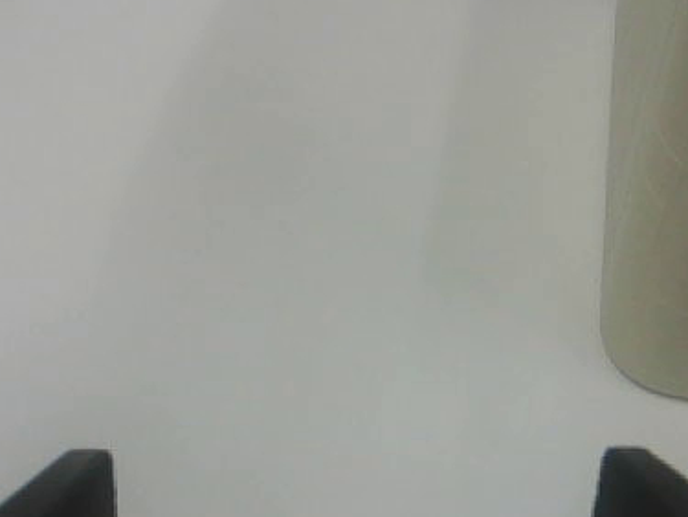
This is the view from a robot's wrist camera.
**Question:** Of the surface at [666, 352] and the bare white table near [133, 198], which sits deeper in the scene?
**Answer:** That's the bare white table near [133, 198].

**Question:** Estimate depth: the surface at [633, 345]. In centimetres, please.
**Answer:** The camera is 39.0 cm from the surface at [633, 345].

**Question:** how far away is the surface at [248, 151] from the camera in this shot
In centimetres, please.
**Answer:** Roughly 50.2 cm from the viewpoint.

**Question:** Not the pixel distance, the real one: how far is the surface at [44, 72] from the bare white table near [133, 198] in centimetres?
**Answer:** My estimate is 12.1 cm.

